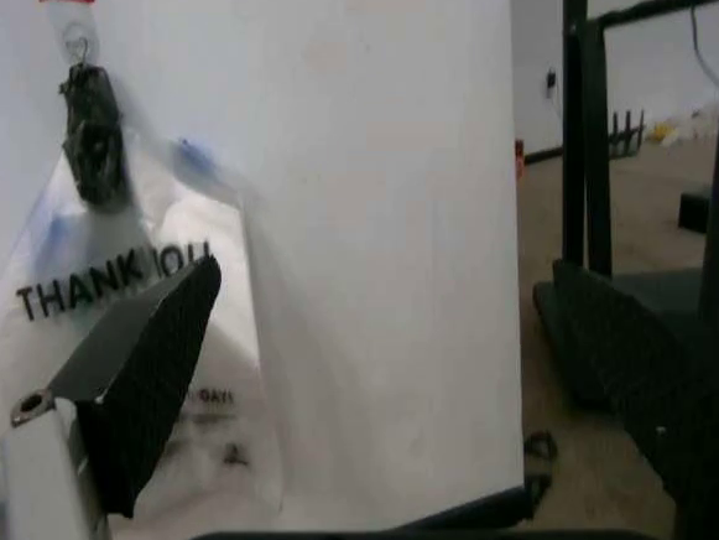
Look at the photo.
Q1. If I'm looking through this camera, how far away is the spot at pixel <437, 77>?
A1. about 51 cm

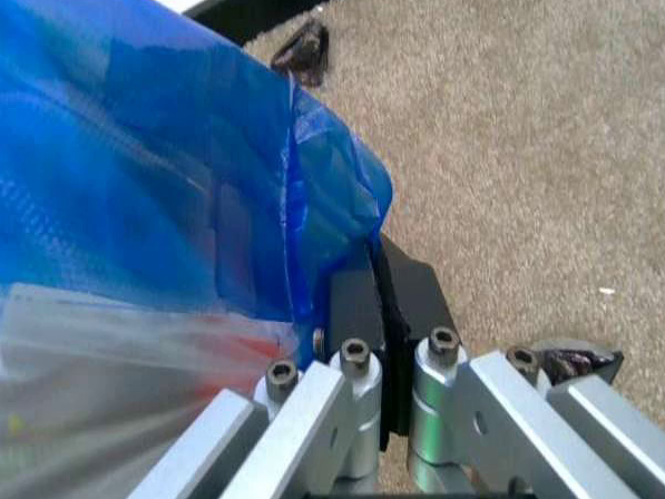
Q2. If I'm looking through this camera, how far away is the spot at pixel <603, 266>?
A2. about 25 cm

